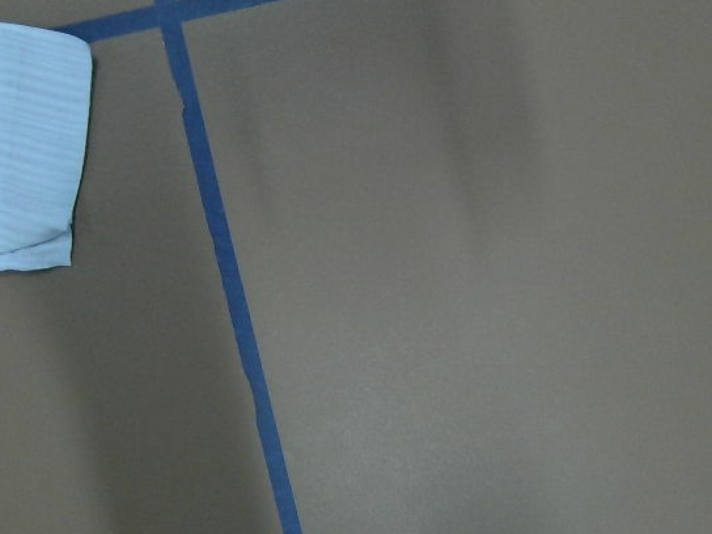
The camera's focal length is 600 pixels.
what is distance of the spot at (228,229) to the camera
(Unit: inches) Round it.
Approximately 12in.
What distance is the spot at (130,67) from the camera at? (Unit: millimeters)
Approximately 297mm.
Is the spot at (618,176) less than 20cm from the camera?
No.
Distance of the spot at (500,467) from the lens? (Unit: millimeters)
Approximately 324mm.
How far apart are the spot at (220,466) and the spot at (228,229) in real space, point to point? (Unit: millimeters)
Approximately 128mm.
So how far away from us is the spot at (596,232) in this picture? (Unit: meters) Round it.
Approximately 0.31m.
